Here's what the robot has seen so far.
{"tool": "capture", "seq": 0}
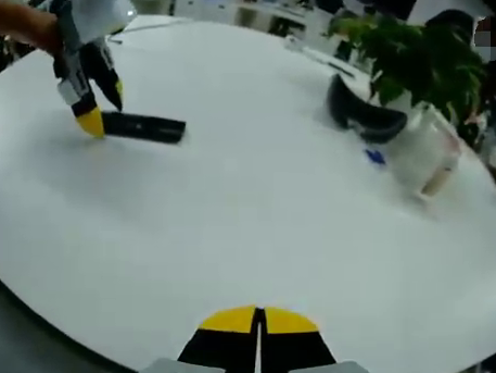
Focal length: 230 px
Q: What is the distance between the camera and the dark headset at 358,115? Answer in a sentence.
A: That's 42.0cm.
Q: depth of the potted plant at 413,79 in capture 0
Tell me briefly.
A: Estimated at 31.7cm.
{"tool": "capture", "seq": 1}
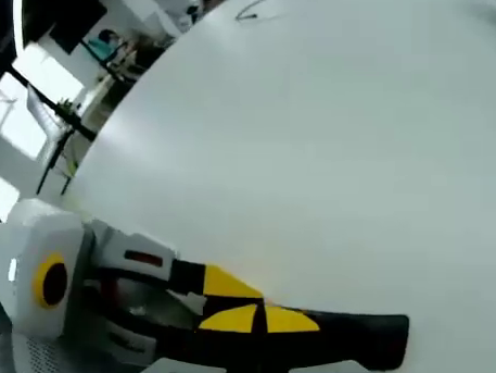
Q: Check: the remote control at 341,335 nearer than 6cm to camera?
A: no
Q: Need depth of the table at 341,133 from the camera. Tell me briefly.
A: 20.3cm or so.
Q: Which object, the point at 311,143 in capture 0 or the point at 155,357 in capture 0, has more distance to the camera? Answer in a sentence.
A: The point at 311,143 in capture 0 is the farther one.
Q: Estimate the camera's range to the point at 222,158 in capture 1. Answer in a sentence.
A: The camera is 26.4cm from the point at 222,158 in capture 1.
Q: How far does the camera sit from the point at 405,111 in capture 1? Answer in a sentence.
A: Its depth is about 17.8cm.
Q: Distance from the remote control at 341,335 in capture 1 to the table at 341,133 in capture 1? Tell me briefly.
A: Straight line: 17.3cm.
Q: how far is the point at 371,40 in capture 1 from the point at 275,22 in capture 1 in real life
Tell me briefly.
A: Around 26.8cm, point to point.
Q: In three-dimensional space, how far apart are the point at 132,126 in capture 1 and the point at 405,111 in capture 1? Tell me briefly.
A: 54.2cm or so.
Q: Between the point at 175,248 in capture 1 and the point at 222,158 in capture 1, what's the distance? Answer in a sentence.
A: They're about 11.5cm apart.
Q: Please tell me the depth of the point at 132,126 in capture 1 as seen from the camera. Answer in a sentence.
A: I'd estimate 49.3cm.
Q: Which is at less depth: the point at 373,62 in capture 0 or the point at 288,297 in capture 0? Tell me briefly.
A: The point at 288,297 in capture 0, it seems.
